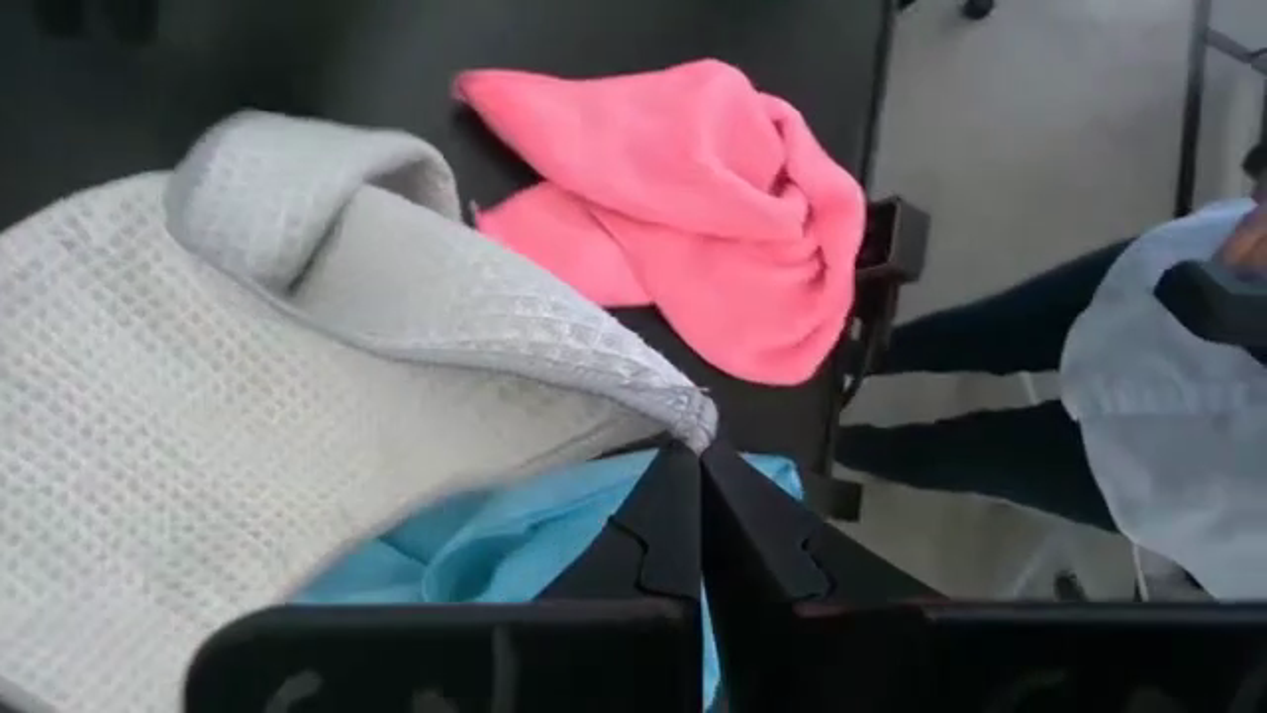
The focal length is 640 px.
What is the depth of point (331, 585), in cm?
28.4
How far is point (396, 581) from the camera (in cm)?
28.4
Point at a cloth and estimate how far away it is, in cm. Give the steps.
Pixel: (693, 216)
Edge pixels: (462, 75), (852, 286)
Apparent size = √((852 - 462)² + (286 - 75)²) = 443 px
Actual size ≈ 23.6 cm
Distance = focal length × actual size / apparent size = 640 × 23.6 / 443 = 34.1 cm
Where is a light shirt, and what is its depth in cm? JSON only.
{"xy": [1163, 389], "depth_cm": 62.0}
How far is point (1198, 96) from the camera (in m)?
1.819
